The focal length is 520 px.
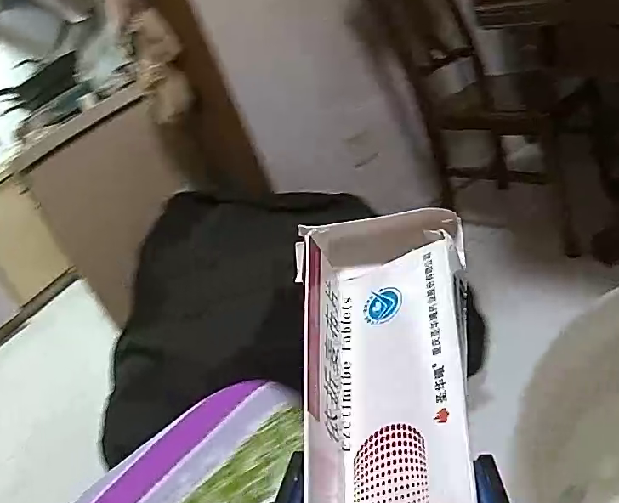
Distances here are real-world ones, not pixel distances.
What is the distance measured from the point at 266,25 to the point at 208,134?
13.59 inches

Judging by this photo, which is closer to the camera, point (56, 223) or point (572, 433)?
point (572, 433)

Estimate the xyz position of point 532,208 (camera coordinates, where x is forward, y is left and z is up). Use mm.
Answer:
(1507, -679, 148)

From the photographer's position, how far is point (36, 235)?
2725 millimetres

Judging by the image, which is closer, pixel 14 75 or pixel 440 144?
pixel 440 144

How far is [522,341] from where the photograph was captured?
3.467 feet

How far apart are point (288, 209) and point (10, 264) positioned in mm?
2131

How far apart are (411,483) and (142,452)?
1.262 feet

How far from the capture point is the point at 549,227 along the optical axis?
1384 millimetres

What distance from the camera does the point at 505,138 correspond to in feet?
5.812

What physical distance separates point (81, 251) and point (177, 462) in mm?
1232

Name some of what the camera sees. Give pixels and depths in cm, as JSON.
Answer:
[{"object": "dark wooden table", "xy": [590, 8], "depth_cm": 57.6}]

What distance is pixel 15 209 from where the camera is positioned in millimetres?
2635

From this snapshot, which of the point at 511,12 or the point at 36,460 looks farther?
the point at 36,460

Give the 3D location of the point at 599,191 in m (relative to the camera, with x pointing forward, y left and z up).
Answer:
(1.403, -0.860, 0.209)

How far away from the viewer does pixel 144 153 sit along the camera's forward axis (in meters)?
1.511

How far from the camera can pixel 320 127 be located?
4.906ft

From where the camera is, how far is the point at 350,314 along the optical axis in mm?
139
